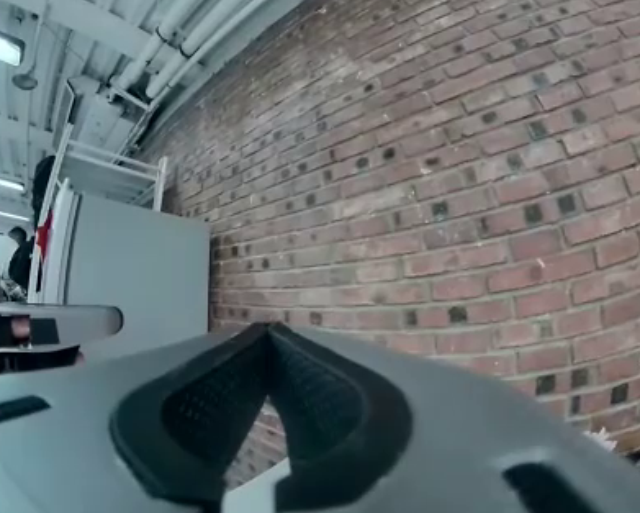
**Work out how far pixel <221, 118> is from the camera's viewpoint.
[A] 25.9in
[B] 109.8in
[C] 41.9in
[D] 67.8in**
C

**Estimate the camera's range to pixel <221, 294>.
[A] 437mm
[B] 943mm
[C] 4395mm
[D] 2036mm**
B

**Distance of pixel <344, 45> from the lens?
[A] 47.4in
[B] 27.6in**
B

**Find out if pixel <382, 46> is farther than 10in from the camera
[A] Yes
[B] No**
A

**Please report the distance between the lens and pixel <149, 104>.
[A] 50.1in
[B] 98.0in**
A

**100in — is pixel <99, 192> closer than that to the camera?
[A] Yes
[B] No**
A

